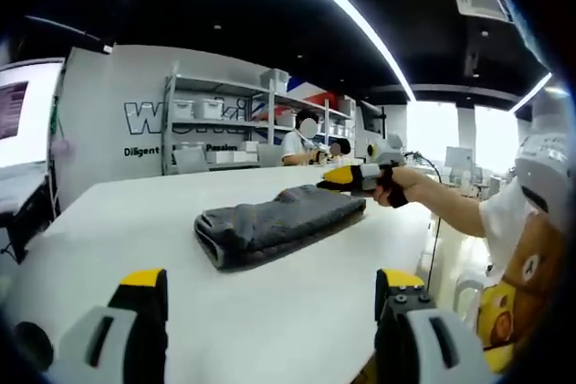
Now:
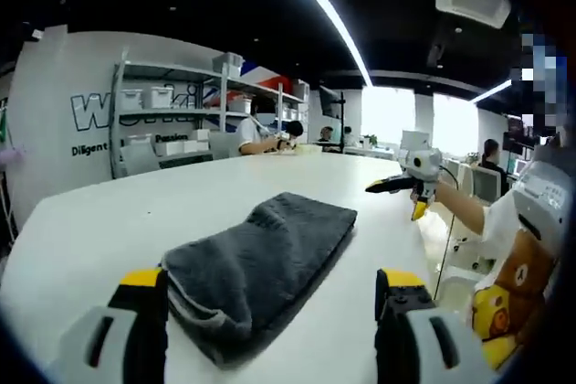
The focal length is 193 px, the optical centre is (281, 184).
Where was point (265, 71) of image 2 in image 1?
[311, 87]
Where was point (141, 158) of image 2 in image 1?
[192, 163]
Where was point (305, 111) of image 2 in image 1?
[352, 127]
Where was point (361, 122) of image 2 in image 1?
[406, 138]
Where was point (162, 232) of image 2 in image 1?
[207, 207]
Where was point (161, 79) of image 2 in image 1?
[211, 92]
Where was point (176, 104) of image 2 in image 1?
[226, 117]
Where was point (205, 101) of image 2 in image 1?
[254, 115]
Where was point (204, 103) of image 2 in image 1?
[254, 117]
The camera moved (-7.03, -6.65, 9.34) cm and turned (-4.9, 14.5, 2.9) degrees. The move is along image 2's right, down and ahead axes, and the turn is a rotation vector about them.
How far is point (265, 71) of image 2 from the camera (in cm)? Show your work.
Match in image 1: (311, 87)
Lens distortion: too large to triangulate
Estimated depth ≈ 397.7 cm
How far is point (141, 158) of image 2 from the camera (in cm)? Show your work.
Match in image 1: (192, 163)
Lens distortion: too large to triangulate
Estimated depth ≈ 126.7 cm
